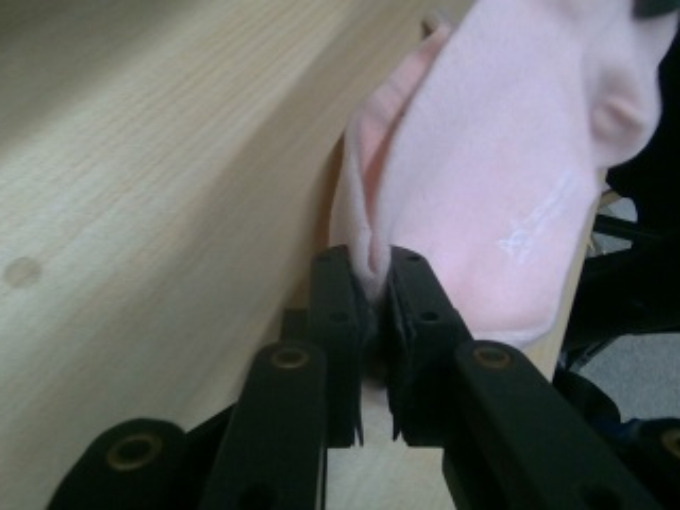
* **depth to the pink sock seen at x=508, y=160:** 15 centimetres.
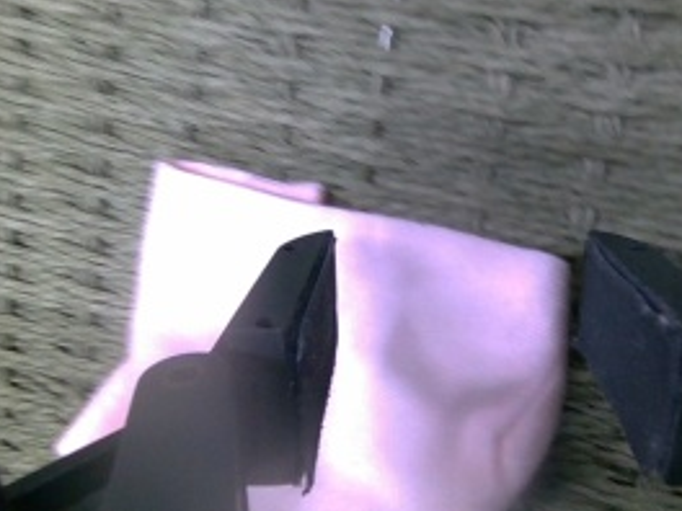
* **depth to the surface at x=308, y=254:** 9 centimetres.
